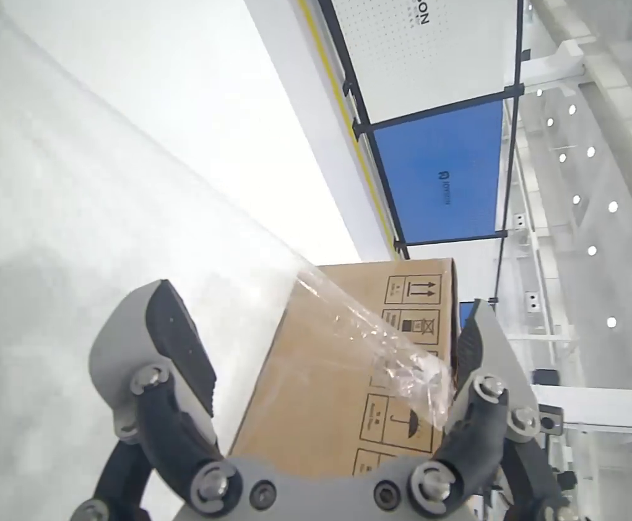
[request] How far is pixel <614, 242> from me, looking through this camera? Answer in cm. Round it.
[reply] Around 635 cm.
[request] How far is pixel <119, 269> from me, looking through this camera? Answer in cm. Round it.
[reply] Around 17 cm.
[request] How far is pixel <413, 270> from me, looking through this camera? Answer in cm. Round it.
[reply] Around 28 cm.
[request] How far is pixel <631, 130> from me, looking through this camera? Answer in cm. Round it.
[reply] Around 588 cm.
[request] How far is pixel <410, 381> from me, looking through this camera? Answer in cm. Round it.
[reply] Around 20 cm.
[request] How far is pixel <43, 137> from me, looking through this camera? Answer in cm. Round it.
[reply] Around 14 cm.
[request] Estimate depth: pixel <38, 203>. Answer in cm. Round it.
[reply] Around 14 cm.
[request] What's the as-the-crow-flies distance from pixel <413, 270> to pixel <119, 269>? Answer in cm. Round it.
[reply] Around 23 cm.
